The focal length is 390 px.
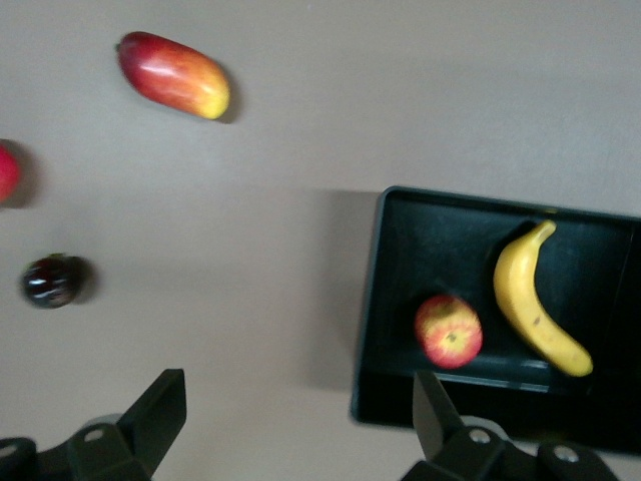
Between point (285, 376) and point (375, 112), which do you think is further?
point (285, 376)

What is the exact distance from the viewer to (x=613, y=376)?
460 millimetres

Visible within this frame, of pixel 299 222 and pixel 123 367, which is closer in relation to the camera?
pixel 299 222

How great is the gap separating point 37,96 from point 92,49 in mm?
85

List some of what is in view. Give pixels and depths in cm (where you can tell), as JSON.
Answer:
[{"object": "box", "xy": [373, 302]}, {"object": "banana", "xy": [531, 306], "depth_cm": 43.0}, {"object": "apple", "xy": [450, 332], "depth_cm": 40.6}]

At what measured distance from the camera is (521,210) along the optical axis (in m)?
0.438

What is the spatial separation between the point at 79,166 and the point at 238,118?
0.198 m

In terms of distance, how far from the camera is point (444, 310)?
1.361 feet

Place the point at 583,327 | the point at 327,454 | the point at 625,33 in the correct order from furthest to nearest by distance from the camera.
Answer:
the point at 327,454 → the point at 583,327 → the point at 625,33

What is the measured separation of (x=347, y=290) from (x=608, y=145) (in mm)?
339

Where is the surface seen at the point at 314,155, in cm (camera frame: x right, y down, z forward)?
(-1.0, -10.2, 44.4)

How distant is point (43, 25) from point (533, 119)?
0.551 metres

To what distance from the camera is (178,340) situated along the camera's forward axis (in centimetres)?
48.9

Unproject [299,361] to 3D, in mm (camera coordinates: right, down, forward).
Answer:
(-30, 147, 490)

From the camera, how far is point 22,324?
491mm

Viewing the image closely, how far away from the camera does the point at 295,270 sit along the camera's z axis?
1.537 feet

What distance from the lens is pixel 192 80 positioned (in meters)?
0.383

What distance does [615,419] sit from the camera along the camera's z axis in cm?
44.1
